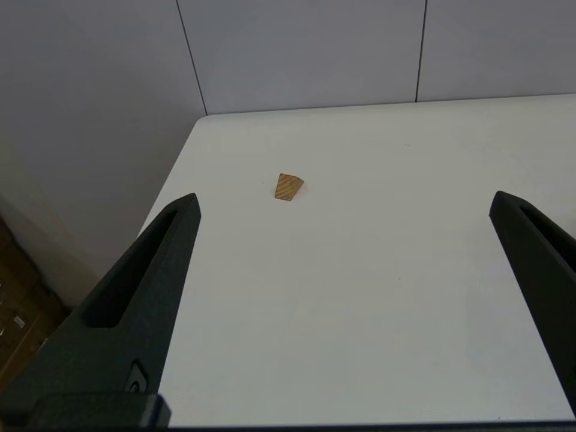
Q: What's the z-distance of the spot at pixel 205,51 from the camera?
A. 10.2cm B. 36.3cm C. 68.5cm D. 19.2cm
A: C.
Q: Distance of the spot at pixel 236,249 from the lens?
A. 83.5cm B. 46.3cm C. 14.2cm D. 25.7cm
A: B.
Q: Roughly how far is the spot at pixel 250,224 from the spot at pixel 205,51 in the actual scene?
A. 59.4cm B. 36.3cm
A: B.
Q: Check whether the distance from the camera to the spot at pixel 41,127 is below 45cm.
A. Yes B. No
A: B.
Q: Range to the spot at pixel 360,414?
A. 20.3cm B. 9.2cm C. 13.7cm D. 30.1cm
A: D.
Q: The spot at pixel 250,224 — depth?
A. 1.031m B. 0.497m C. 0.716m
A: B.
